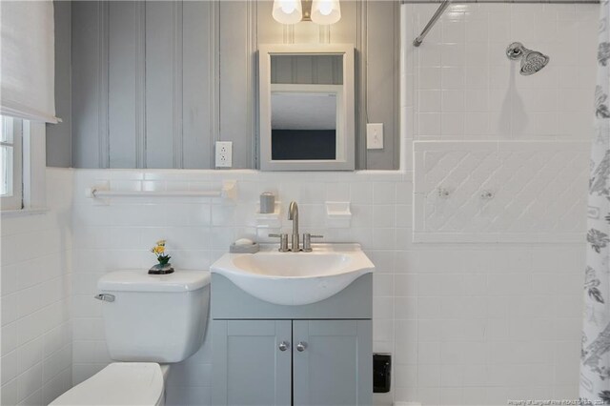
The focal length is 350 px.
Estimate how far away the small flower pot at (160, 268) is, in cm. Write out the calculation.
Opposite edges: (147, 271), (174, 270)
True size: about 11.9 cm
Apparent size = sqrt((174 - 147)^2 + (271 - 270)^2) = 27 px
Distance = focal length * true size / apparent size = 350 * 11.9 / 27 = 154.3 cm
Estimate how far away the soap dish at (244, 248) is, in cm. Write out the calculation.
Opposite edges: (229, 248), (259, 247)
True size: about 13.1 cm
Apparent size = sqrt((259 - 229)^2 + (248 - 247)^2) = 30 px
Distance = focal length * true size / apparent size = 350 * 13.1 / 30 = 152.8 cm
